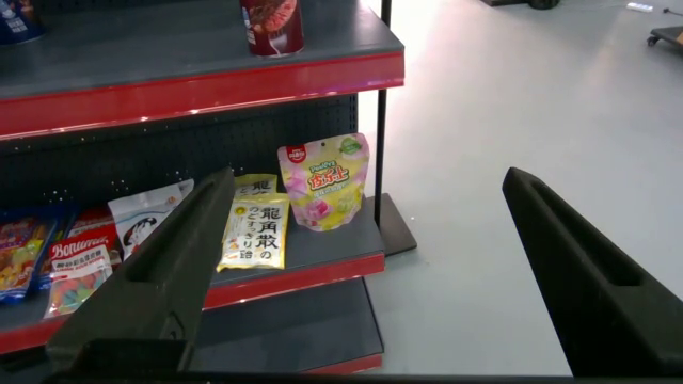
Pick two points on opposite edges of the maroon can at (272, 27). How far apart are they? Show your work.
Real size ≈ 5.8 cm
Edge pixels: (247, 29), (301, 25)
Apparent size = √((301 − 247)² + (29 − 25)²) = 54 px
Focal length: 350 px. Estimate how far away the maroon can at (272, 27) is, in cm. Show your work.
Distance from the camera = focal length × real size / apparent size = 350 × 5.8 / 54 = 37.6 cm
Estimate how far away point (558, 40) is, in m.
2.514
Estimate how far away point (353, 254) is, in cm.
71.3
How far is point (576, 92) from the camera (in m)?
2.087
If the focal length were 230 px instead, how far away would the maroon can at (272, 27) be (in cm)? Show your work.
Distance from the camera = focal length × real size / apparent size = 230 × 5.8 / 54 = 24.7 cm
